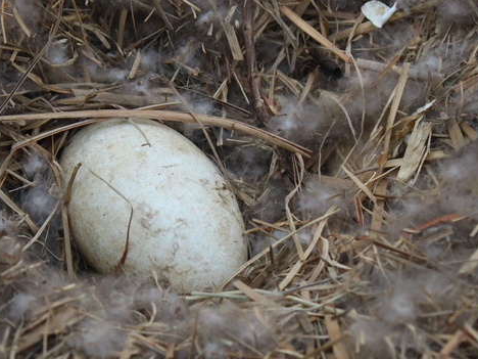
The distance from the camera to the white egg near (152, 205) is 44.6 cm.
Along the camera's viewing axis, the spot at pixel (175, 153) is 46.3 cm out.
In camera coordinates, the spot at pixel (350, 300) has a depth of 41.5 cm.
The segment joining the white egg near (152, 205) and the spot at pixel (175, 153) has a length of 2.9 cm.
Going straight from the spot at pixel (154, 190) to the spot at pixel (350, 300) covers 9.1 cm.
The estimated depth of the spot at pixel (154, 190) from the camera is 44.8 cm.
